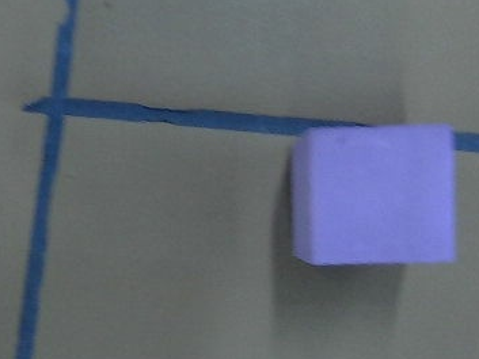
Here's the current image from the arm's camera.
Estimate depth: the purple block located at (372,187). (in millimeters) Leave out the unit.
271
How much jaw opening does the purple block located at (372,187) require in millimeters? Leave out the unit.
69
